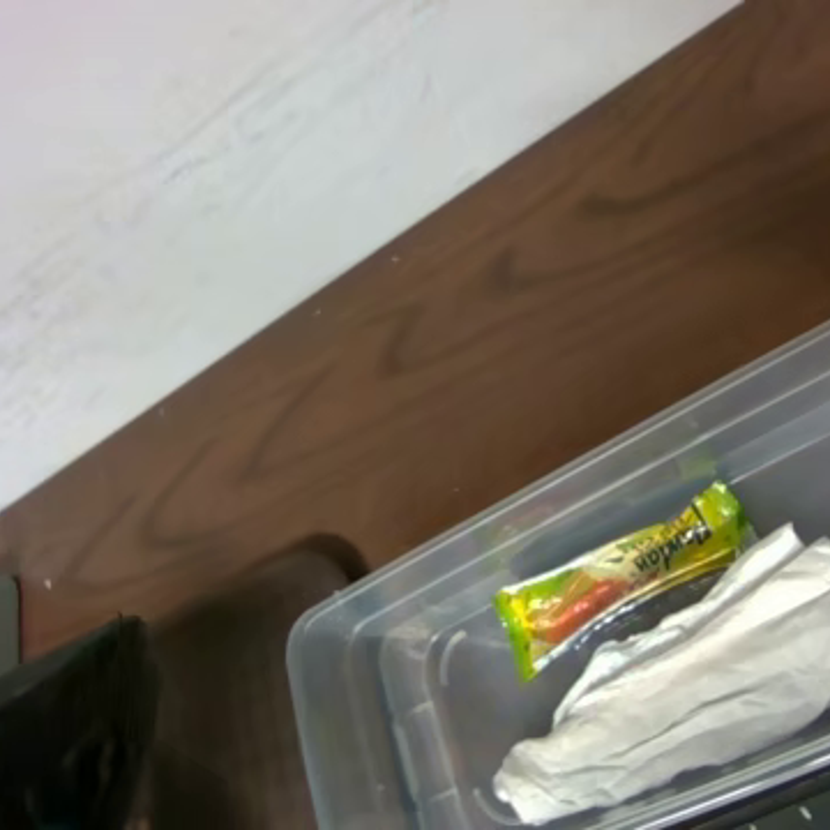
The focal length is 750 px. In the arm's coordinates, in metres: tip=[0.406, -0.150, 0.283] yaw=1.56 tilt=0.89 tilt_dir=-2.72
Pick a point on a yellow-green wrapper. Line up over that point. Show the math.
Yellow-green wrapper: pixel (556, 602)
Where the gripper would land: (806, 688)
Gap right in the picture ≈ -0.110 m
Gap up in the picture ≈ 0.039 m
Picture right, in the arm's axes = (cos(yaw), sin(yaw)) = (cos(1.56), sin(1.56)) = (0.011, 1.000)
Picture up, in the arm's axes = (-sin(yaw), cos(yaw)) = (-1.000, 0.011)
Move = gap right · picture right + gap up · picture up = -0.110 · (0.011, 1.000) + 0.039 · (-1.000, 0.011) = (-0.040, -0.110) m
Target = tip + move = (0.406, -0.150) + (-0.040, -0.110) = (0.366, -0.260) m
Distance to move = √((-0.040)² + (-0.110)²) = 0.117 m
Lined up before moving (within 0.02 m)? 0.117 ≥ 0.02, so no
